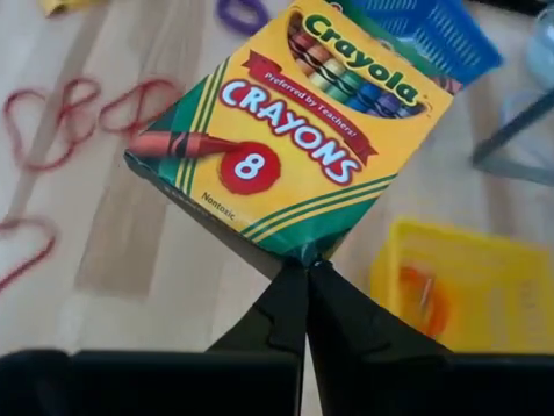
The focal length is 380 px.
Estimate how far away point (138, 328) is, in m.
0.232
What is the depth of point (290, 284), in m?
0.085
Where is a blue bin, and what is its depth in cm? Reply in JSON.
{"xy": [432, 22], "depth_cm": 36.5}
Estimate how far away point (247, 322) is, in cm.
6.7
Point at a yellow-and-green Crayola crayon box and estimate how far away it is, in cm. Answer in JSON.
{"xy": [323, 105], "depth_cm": 11.5}
